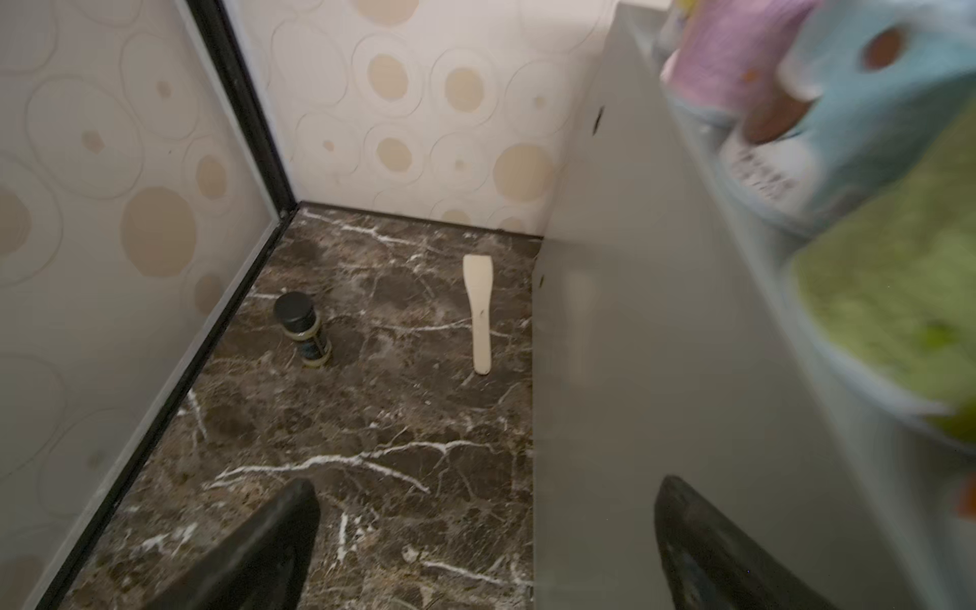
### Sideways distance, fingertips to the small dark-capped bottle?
left: 199mm

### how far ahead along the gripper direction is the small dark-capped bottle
about 277mm

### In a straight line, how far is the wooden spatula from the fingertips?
about 439mm

